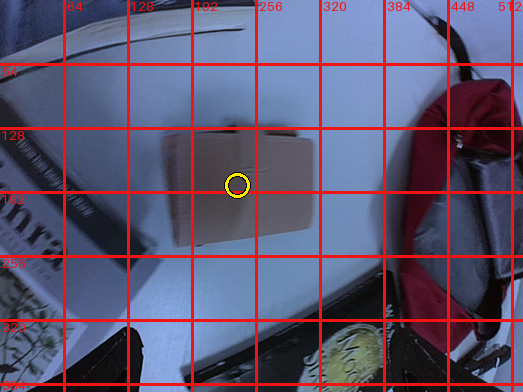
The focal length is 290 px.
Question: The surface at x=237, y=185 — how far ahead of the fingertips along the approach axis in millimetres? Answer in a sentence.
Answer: To be level with the surface at x=237, y=185, the gripper must still advance 116 millimetres.

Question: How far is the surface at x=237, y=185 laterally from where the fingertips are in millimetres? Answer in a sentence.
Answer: The lateral offset of the surface at x=237, y=185 from the gripper fingertips is 22 millimetres left.

